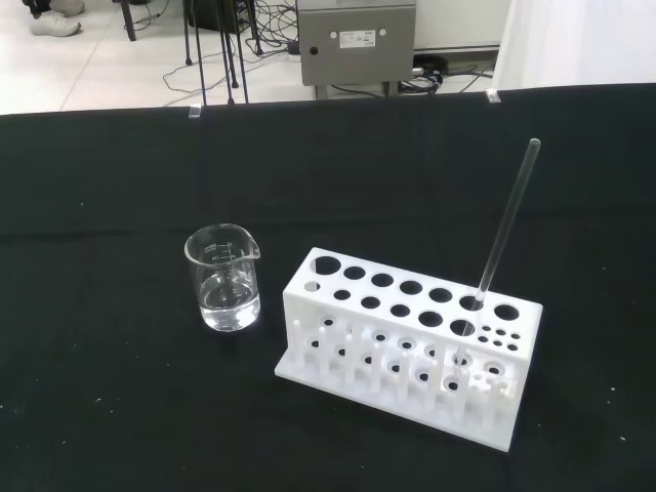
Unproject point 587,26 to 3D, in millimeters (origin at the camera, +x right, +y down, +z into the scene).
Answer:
(571, -492, 1406)

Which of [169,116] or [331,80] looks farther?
[331,80]

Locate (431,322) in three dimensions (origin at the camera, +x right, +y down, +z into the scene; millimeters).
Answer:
(91, 69, 572)

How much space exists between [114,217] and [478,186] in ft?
1.609

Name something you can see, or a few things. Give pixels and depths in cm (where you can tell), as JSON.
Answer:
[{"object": "white test tube rack", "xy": [409, 343], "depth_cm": 55.7}, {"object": "beaker", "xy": [227, 280]}, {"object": "glass rod", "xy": [504, 219]}]

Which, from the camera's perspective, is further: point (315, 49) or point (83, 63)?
point (83, 63)

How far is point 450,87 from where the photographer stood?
2.647 metres

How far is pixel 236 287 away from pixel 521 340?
0.929ft

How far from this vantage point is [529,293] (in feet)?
2.305

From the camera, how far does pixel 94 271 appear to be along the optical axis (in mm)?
748

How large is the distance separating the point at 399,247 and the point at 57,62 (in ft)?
8.929

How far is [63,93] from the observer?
270.9 cm

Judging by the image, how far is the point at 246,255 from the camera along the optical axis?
0.649 metres

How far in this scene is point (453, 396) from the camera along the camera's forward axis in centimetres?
56.7

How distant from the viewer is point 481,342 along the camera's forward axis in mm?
533

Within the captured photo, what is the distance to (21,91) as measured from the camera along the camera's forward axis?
8.959 feet

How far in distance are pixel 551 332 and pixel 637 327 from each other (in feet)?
0.294

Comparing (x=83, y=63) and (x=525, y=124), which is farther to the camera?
(x=83, y=63)
